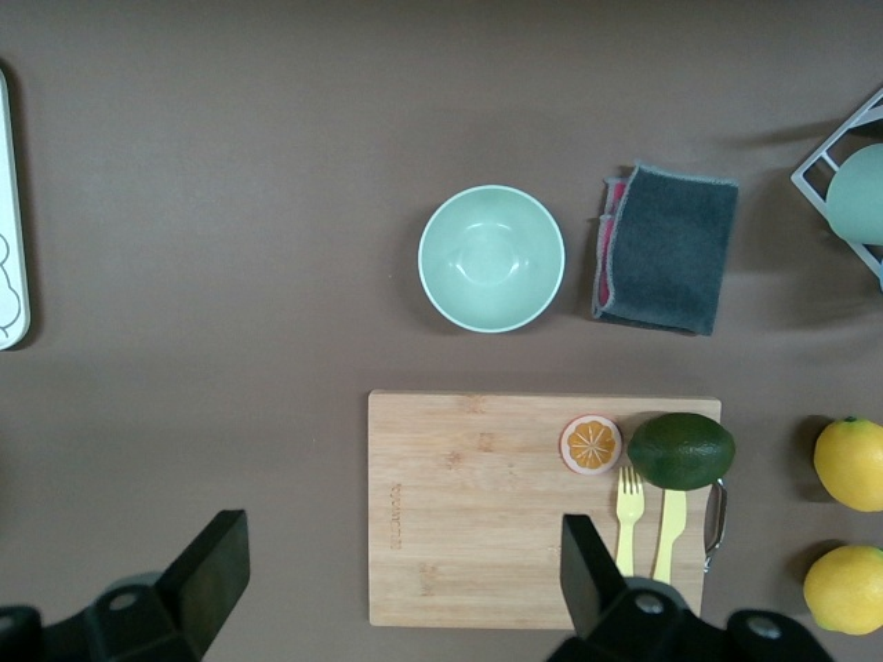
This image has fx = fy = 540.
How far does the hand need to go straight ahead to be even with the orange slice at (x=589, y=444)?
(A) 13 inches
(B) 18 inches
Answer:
(A) 13 inches
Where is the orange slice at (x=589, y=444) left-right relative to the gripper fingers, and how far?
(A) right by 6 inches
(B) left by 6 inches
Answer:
(A) right by 6 inches
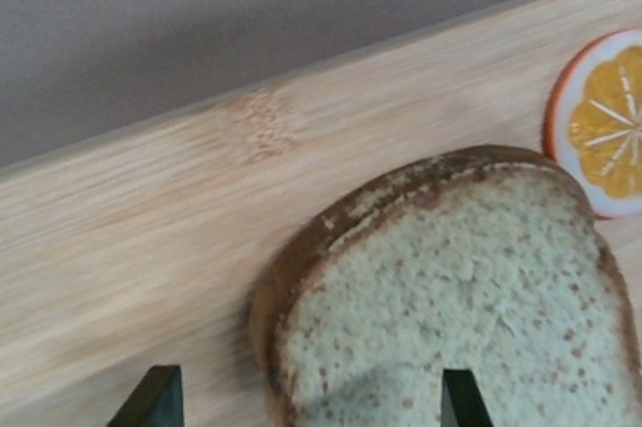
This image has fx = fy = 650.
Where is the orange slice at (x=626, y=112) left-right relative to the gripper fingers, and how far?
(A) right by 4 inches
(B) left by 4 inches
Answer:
(A) right by 4 inches
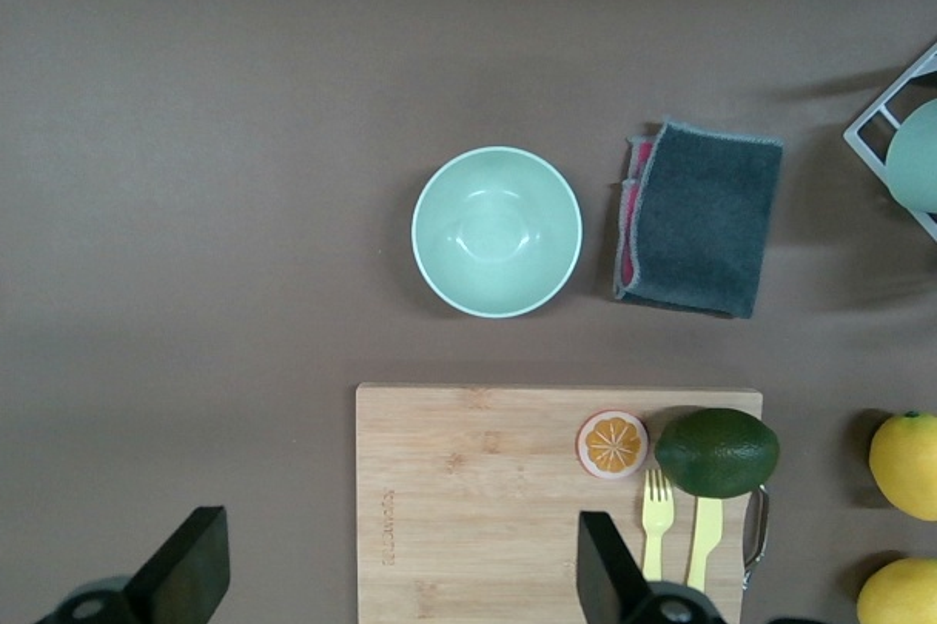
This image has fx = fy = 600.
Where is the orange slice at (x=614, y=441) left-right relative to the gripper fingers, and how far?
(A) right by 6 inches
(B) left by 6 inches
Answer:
(A) right by 6 inches
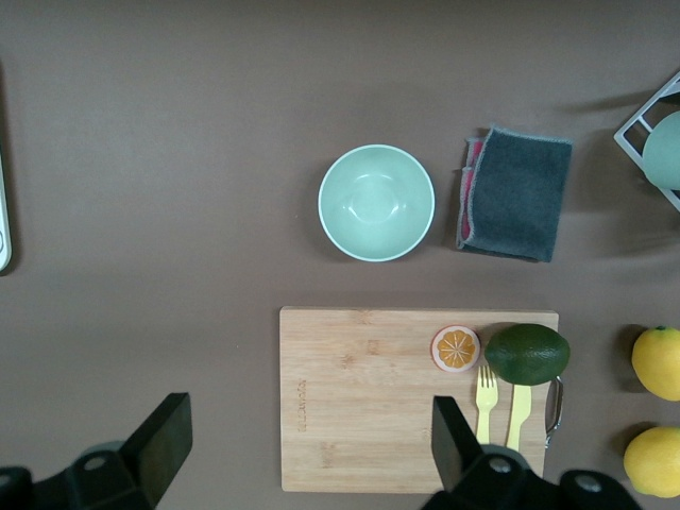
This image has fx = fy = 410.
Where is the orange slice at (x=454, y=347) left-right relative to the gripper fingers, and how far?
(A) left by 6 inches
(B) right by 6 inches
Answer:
(B) right by 6 inches
